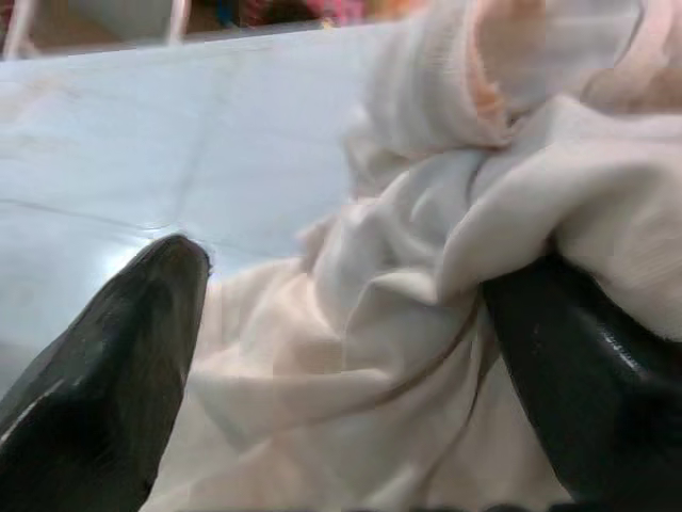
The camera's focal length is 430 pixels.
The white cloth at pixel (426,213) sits 9 cm from the camera.
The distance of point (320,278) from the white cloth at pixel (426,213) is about 4 cm.
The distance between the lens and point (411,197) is 9 cm.
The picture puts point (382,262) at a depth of 10 cm.
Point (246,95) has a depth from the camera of 30 cm.
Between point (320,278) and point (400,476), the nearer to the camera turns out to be point (400,476).
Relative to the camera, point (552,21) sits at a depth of 8 cm.
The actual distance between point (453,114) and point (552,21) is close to 2 cm.
